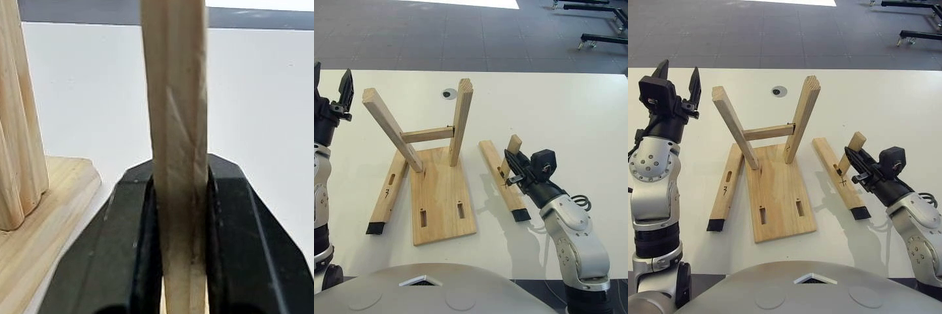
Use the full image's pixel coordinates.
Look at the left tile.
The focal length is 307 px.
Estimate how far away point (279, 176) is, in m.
0.23
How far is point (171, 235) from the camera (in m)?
0.08
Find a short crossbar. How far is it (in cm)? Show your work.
Location: (178, 142)
Edges: (154, 178), (207, 174)
Span in pixels = √((207 − 154)² + (178 − 174)²) = 53 px
True span ≈ 1.2 cm
Depth = focal length × true span / span in pixels = 307 × 1.2 / 53 = 7.0 cm
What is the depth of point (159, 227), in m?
0.08
